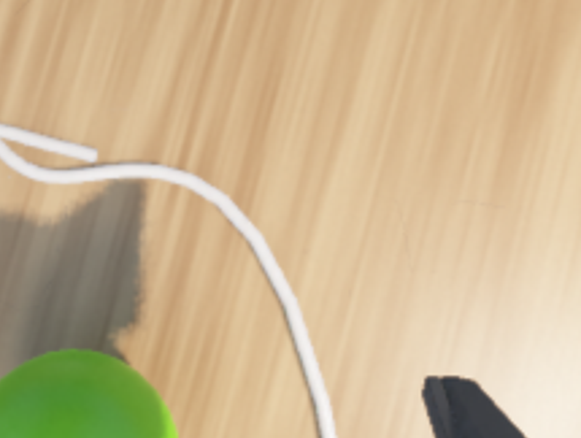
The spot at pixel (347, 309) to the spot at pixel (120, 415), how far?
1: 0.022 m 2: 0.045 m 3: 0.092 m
3
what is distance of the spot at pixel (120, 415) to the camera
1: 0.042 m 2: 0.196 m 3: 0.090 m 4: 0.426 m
2
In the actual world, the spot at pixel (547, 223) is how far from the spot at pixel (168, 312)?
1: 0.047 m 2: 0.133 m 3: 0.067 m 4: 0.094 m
2
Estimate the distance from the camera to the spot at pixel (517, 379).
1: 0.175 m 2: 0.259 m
2
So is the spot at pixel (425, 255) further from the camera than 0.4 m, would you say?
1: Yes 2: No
2
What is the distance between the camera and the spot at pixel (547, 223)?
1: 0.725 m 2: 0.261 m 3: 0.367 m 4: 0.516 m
2
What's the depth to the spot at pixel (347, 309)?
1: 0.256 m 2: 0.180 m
1
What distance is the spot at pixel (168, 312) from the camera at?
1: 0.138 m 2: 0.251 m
2
